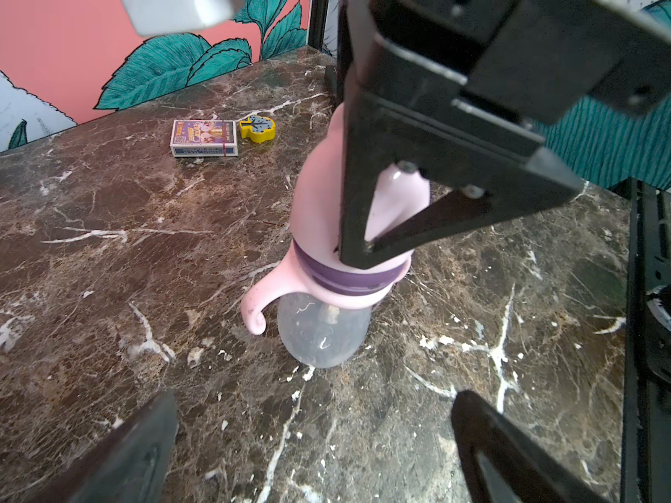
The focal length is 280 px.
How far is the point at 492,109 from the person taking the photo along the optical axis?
67 millimetres

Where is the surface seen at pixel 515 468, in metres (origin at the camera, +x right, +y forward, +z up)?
(0.043, 0.074, -0.049)

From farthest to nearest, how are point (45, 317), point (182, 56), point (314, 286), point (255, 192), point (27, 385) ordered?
point (182, 56), point (255, 192), point (45, 317), point (27, 385), point (314, 286)

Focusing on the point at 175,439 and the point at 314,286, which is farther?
the point at 175,439

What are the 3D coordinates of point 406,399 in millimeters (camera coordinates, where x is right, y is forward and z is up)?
(61, 259, -122)

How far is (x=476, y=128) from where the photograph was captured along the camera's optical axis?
0.065 m

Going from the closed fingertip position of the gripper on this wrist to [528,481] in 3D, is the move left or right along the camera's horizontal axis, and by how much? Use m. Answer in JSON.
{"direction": "right", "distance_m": 0.053}

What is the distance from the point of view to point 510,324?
1.076 ft

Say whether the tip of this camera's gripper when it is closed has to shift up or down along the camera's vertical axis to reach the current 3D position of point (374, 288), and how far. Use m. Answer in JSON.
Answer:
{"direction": "up", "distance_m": 0.030}

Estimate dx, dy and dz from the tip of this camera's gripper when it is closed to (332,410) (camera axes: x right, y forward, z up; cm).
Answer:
(0.5, 14.5, -7.7)

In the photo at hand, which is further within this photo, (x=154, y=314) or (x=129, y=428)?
(x=154, y=314)

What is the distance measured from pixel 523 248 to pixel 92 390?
493 millimetres

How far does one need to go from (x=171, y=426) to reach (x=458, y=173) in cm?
11.2

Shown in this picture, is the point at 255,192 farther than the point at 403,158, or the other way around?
the point at 255,192

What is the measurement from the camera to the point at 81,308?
9.43 inches

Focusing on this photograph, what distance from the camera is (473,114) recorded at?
6.3 cm

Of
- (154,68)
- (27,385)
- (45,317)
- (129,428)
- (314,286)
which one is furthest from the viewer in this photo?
(154,68)

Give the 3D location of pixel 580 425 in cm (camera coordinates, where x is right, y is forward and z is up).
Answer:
(21.8, 28.0, -14.6)

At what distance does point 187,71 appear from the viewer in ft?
1.664

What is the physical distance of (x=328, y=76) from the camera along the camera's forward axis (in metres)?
0.559

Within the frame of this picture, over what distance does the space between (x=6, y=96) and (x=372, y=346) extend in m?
0.541

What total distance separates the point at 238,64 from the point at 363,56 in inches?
26.38

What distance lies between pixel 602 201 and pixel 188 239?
2.082 feet

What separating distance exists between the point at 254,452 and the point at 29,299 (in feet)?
0.791

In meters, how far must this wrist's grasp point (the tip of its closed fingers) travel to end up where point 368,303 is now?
0.076

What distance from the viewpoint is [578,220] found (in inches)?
18.07

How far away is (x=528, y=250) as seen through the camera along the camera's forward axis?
0.401 meters
